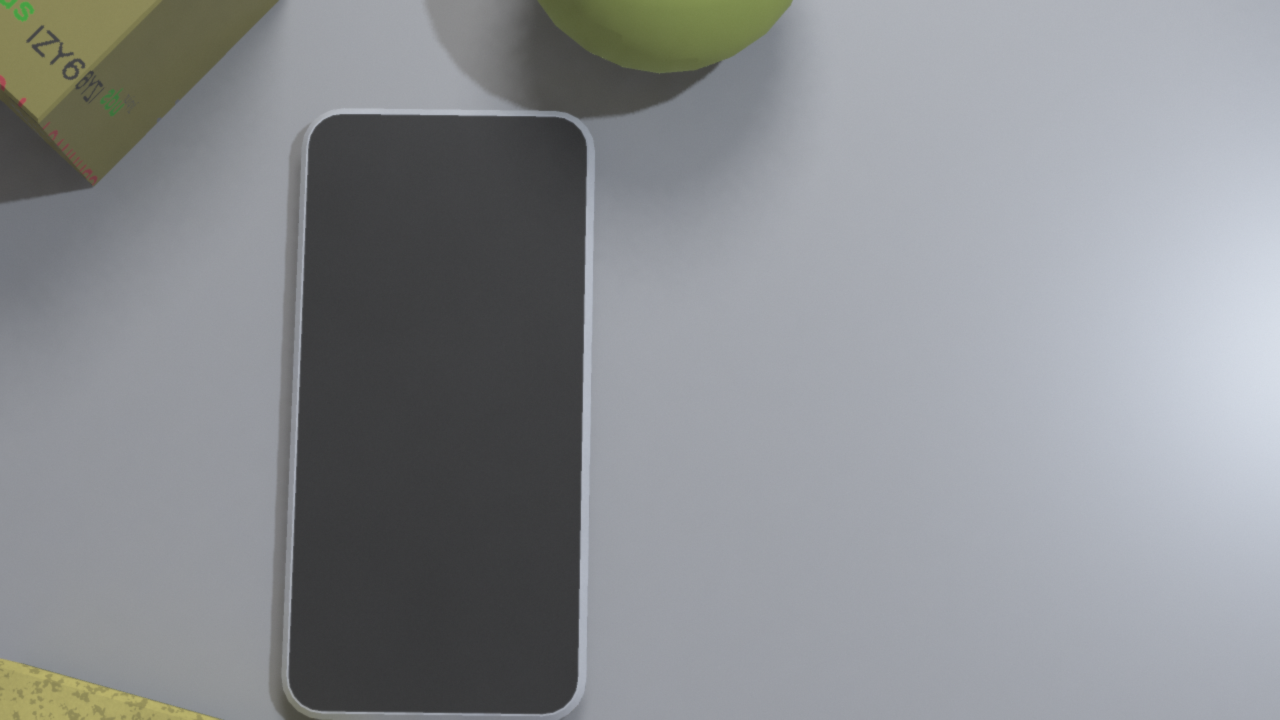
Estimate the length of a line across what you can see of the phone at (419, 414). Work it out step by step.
Actual span ≈ 7.7 cm
Opposite edges: (292, 412), (590, 417)
Apparent span = √((590 − 292)² + (417 − 412)²) = 298 px
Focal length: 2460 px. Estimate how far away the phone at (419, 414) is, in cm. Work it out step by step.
Distance = focal length × actual span / apparent span = 2460 × 7.7 / 298 = 63.6 cm
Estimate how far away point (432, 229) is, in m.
0.644
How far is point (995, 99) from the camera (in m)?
0.659
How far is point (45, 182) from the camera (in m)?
0.654
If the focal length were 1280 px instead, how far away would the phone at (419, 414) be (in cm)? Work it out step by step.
Distance = focal length × actual span / apparent span = 1280 × 7.7 / 298 = 33.1 cm
